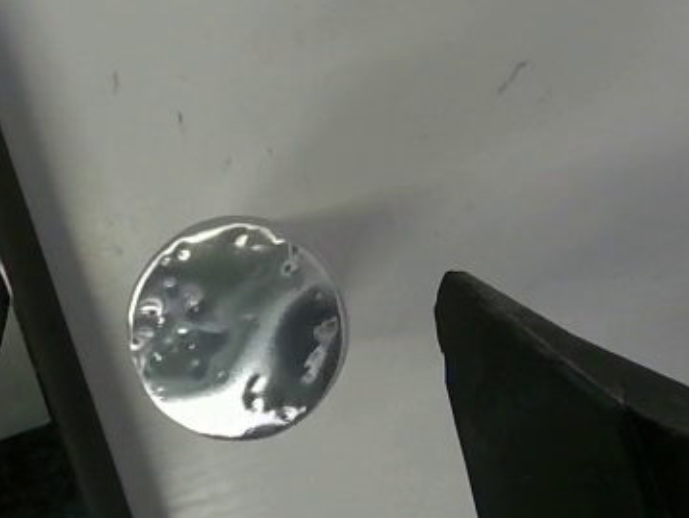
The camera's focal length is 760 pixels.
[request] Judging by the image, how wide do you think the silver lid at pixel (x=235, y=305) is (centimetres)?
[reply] About 5.5 cm
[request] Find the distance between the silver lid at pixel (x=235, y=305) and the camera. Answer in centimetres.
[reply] About 19.5 cm
